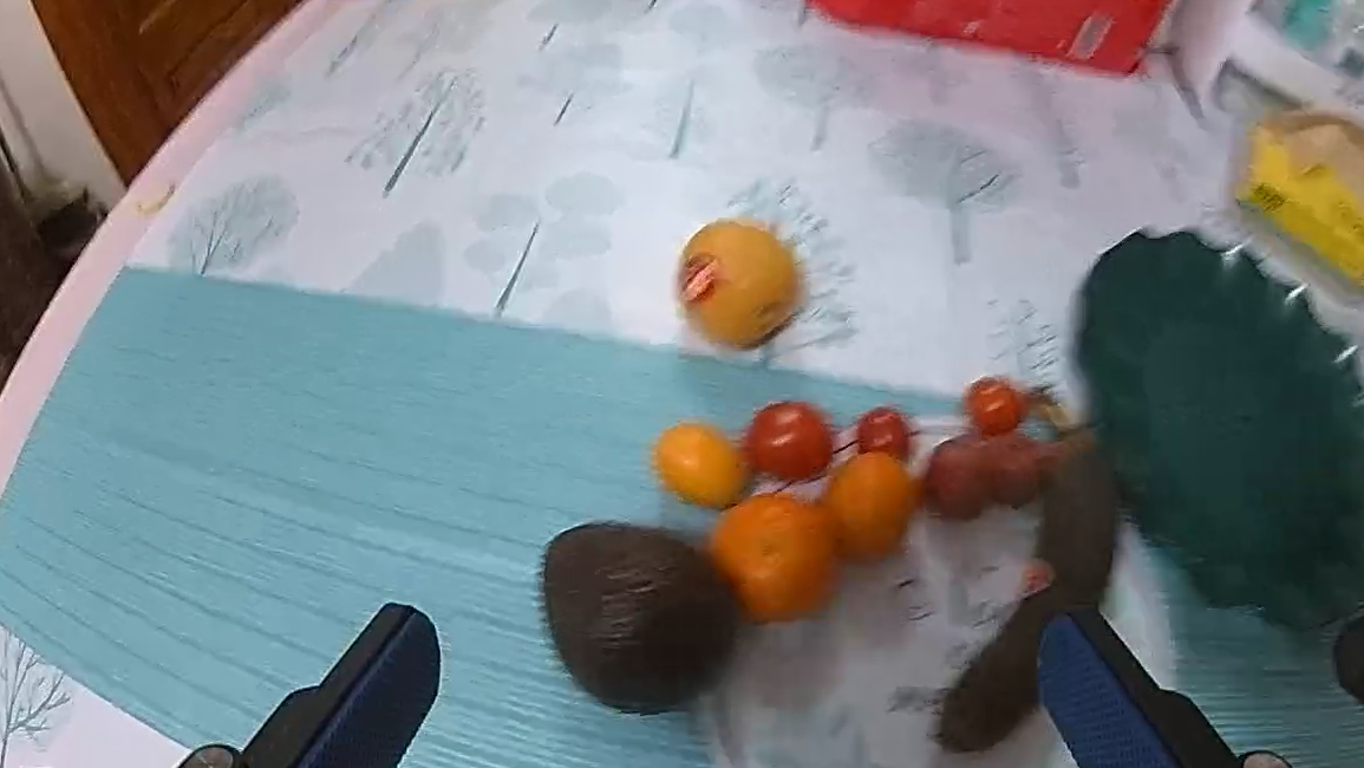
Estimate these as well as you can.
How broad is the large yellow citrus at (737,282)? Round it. Roughly 2 in
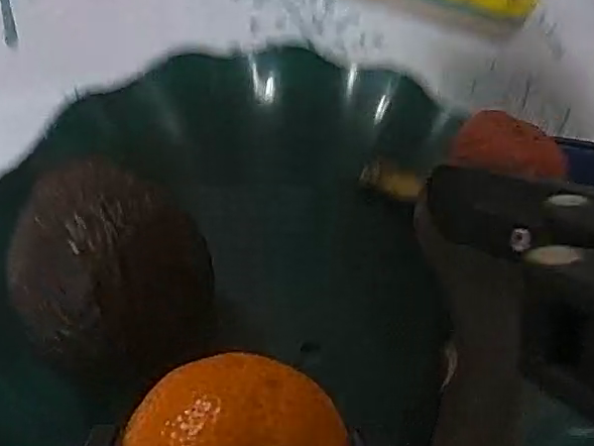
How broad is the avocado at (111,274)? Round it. Roughly 2 in
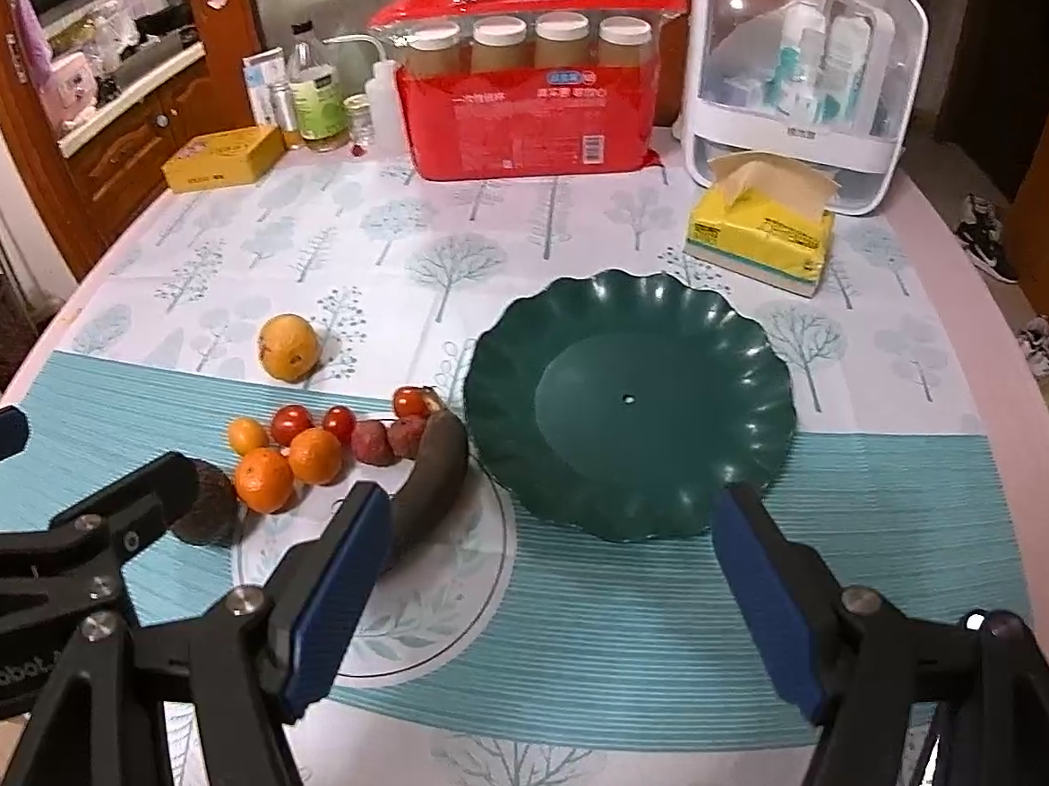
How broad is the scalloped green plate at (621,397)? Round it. Roughly 9 in
